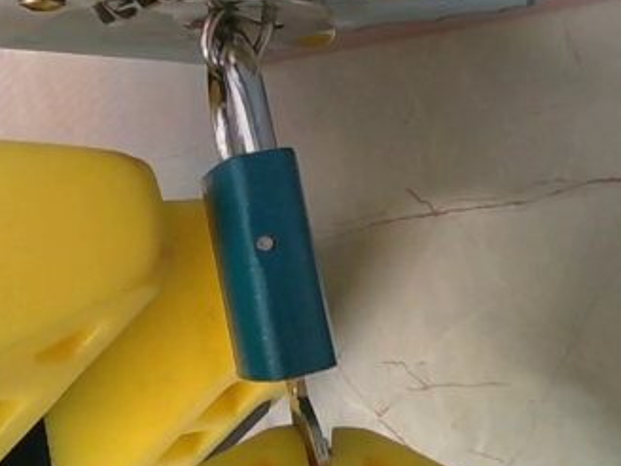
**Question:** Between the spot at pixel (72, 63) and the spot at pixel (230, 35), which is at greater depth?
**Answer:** The spot at pixel (72, 63).

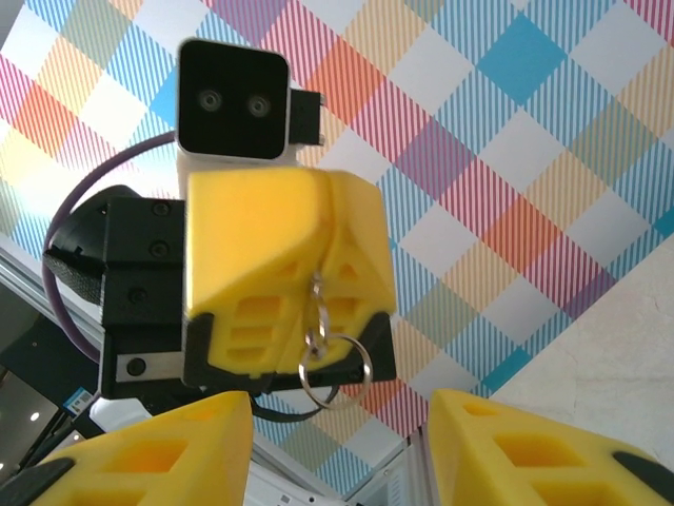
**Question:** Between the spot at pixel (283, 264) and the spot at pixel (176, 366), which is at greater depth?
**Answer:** The spot at pixel (176, 366).

